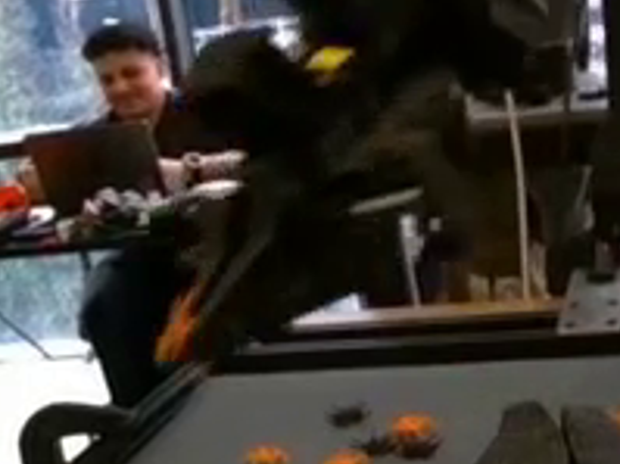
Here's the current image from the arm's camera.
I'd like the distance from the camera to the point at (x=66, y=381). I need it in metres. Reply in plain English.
Looking through the camera, the point at (x=66, y=381) is about 3.6 m away.

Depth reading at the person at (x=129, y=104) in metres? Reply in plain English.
The distance from the camera to the person at (x=129, y=104) is 2.8 m.

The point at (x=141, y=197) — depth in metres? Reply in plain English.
Relative to the camera, the point at (x=141, y=197) sits at a depth of 2.5 m.

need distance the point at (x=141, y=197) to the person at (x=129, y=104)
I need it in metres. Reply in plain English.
The estimated distance from the person at (x=129, y=104) to the point at (x=141, y=197) is 0.4 m.

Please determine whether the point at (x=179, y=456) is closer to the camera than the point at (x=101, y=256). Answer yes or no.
Yes.

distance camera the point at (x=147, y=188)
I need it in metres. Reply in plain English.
From the viewpoint of this photo, the point at (x=147, y=188) is 2.6 m away.

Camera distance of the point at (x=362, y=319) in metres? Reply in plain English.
The depth at the point at (x=362, y=319) is 0.9 m.

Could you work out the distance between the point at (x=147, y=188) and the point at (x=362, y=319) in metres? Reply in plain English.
Measured in 3D, the distance from the point at (x=147, y=188) to the point at (x=362, y=319) is 1.8 m.

